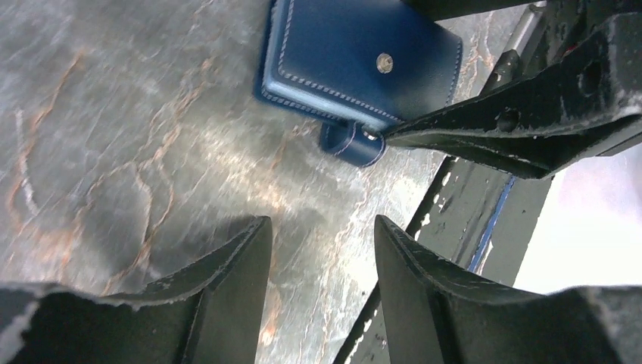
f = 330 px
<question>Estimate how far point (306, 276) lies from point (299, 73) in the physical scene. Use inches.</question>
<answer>Roughly 3.8 inches.</answer>
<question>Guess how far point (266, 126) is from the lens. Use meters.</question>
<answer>Close to 0.154 meters.</answer>
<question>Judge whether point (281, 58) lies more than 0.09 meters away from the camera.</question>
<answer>Yes</answer>
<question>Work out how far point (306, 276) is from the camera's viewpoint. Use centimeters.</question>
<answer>16.5 centimeters, roughly.</answer>
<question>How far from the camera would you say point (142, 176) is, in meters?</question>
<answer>Somewhere near 0.127 meters.</answer>
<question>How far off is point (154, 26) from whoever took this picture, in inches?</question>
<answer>Roughly 5.1 inches from the viewpoint.</answer>
